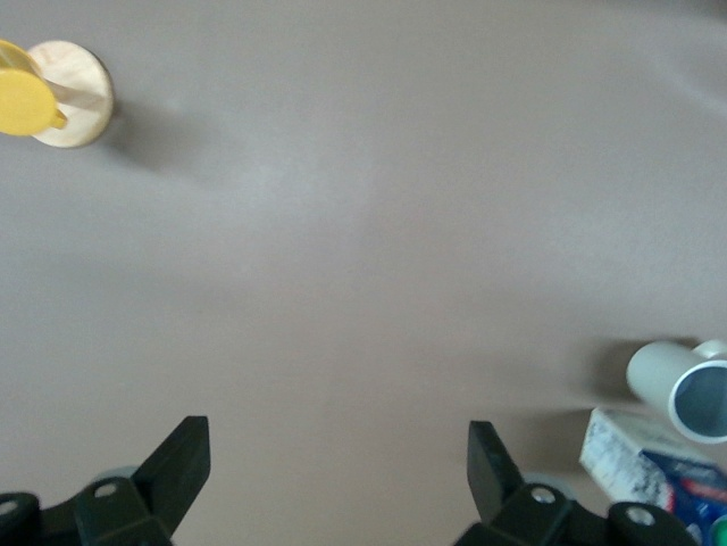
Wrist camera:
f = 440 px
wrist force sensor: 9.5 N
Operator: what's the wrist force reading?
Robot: 9.5 N
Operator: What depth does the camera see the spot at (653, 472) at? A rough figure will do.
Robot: The spot at (653, 472) appears at a camera distance of 0.42 metres.
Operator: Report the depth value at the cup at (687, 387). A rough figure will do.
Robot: From where the picture was taken, the cup at (687, 387) is about 0.49 metres away.
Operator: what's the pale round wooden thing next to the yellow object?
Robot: It looks like a round wooden disc, maybe a coaster or a lid.
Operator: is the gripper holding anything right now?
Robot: No, nothing between the fingers.
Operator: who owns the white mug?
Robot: Can't tell who owns it from a photo.
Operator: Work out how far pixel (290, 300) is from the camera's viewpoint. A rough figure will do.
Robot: From the lens, pixel (290, 300) is about 0.56 metres away.
